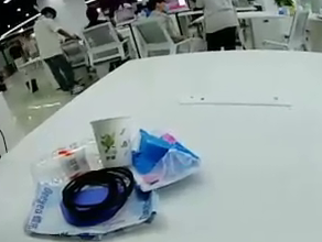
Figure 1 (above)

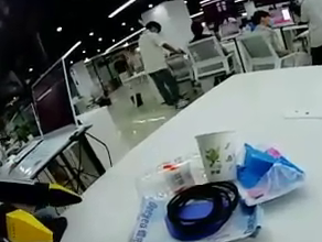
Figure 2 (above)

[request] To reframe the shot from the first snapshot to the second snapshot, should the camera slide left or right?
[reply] Left
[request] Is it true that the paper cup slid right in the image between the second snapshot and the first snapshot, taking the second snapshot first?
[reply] No
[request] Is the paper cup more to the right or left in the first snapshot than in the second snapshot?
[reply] Left
